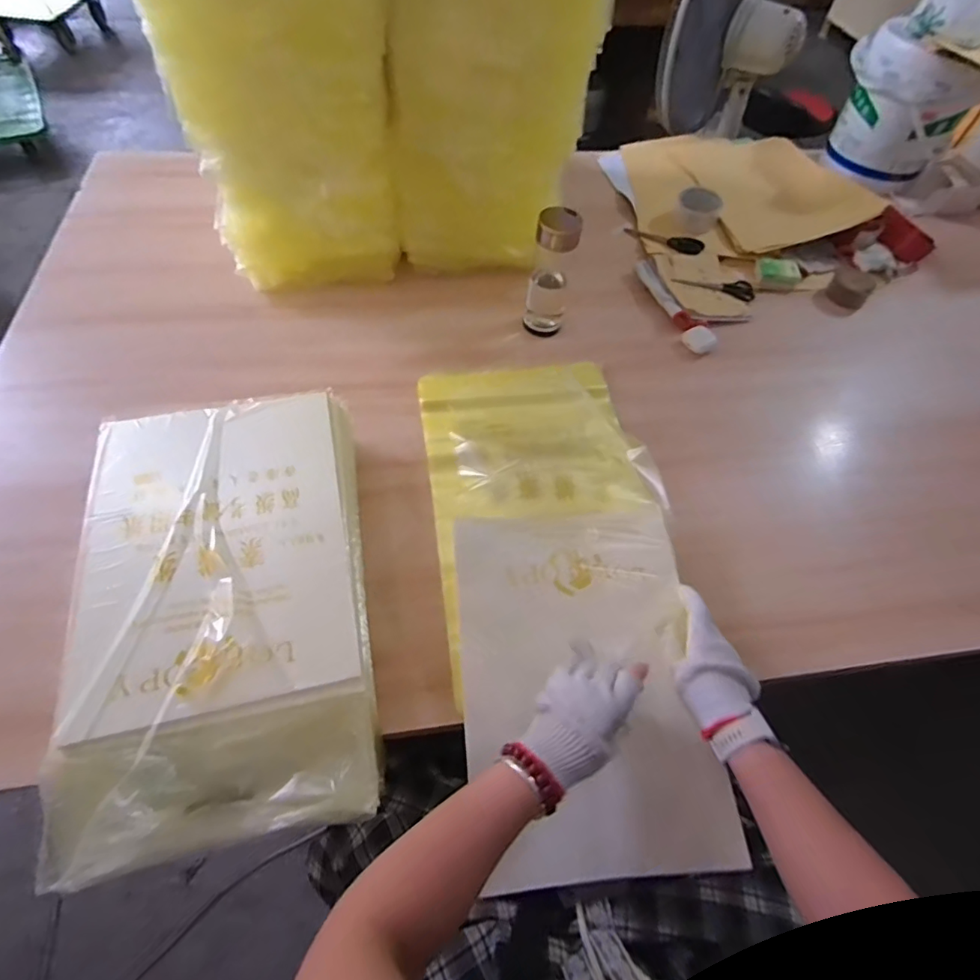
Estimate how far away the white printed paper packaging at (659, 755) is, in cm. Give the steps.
Opposite edges: (577, 516), (615, 880)
True span: about 39.1 cm
Apparent span = sqrt((615 - 577)^2 + (880 - 516)^2) = 366 px
Focal length: about 520 px
Depth = focal length * true span / apparent span = 520 * 39.1 / 366 = 55.6 cm
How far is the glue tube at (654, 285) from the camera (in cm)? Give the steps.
Opposite edges: (635, 267), (711, 351)
True span: about 20.4 cm
Apparent span = sqrt((711 - 635)^2 + (351 - 267)^2) = 113 px
Depth = focal length * true span / apparent span = 520 * 20.4 / 113 = 93.9 cm
